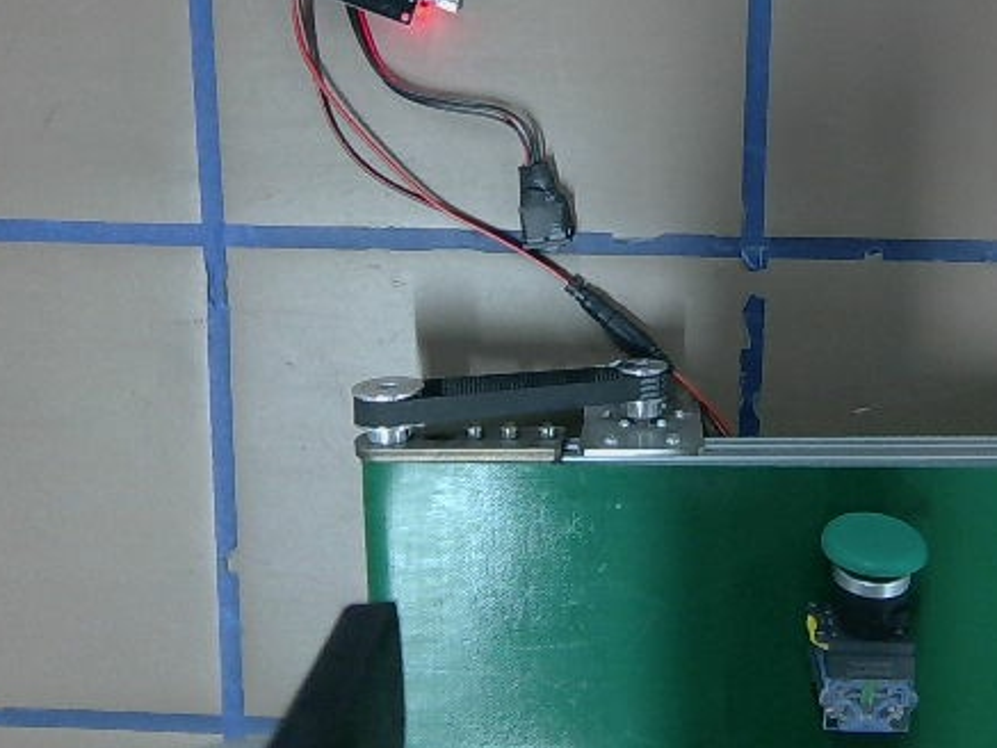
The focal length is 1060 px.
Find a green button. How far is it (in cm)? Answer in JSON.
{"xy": [863, 543], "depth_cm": 40.3}
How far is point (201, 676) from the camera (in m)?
0.508
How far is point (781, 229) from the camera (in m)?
0.471
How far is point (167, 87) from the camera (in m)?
0.464
